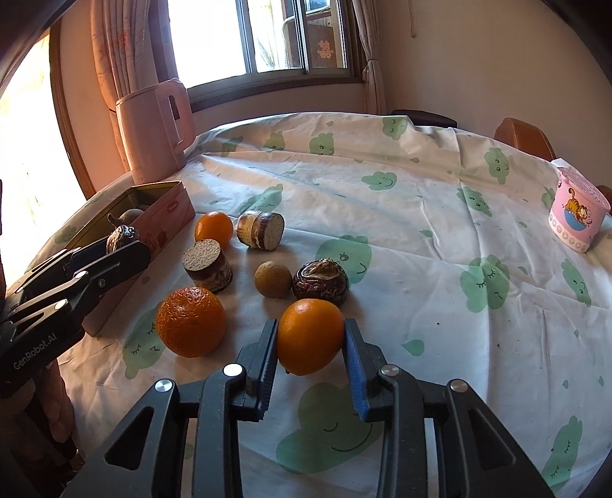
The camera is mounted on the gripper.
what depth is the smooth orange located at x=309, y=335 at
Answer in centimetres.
about 10.0 centimeters
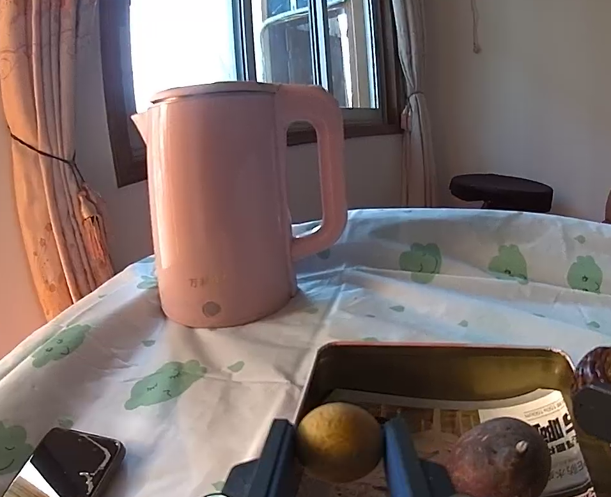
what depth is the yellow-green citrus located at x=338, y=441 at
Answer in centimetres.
about 9.9 centimeters
